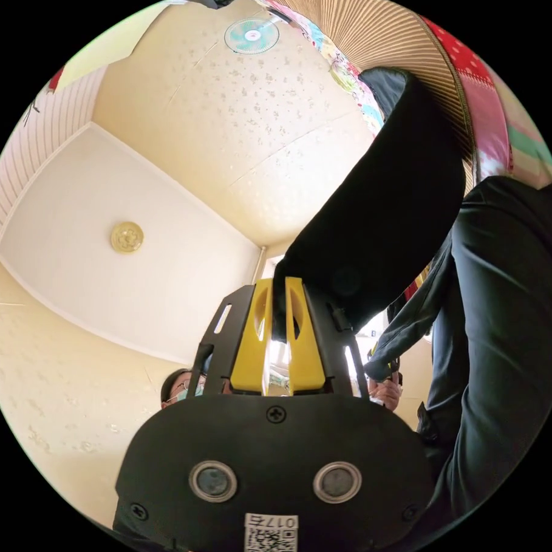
- Identify the one closer to the camera: point (336, 173) or point (263, 272).
- Point (336, 173), by the look of it.
- Identify the one closer to the camera: point (253, 244) or point (209, 302).
- Point (209, 302), by the look of it.
- Identify the one closer to the camera: point (122, 294) or point (235, 217).
- Point (122, 294), by the look of it.
- Estimate the distance from the camera to point (367, 339).
- Its depth is about 1.56 m.
- So how far is point (336, 173) from point (253, 244)?
- The distance is about 2.05 m.
- Determine the distance from point (209, 302) to point (235, 217).
- I'd say 1.44 m.
- I'd like to know the distance between point (122, 294) and point (367, 339).
- Estimated: 3.00 m.
